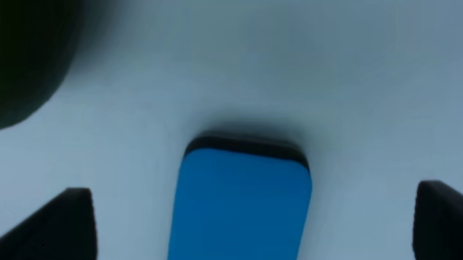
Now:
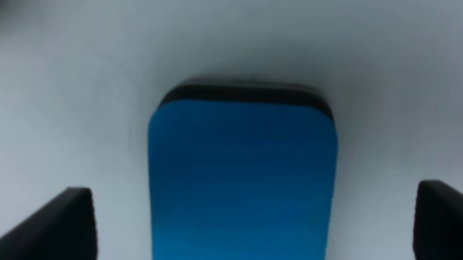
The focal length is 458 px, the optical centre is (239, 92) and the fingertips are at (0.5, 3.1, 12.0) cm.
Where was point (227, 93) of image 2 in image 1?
[236, 144]
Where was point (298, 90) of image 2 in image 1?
[287, 146]
